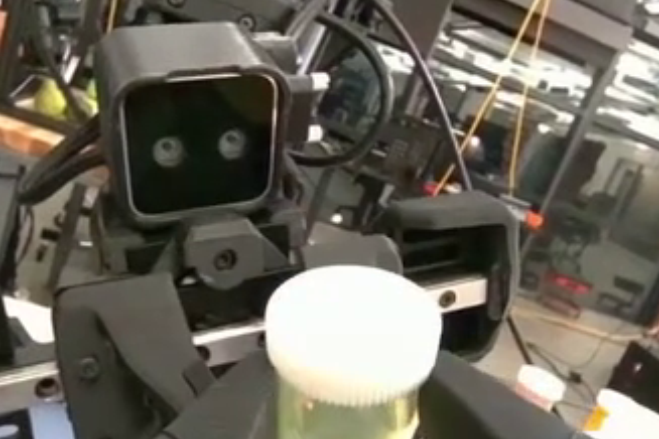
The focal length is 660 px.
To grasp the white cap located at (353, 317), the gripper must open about 2.6 cm.
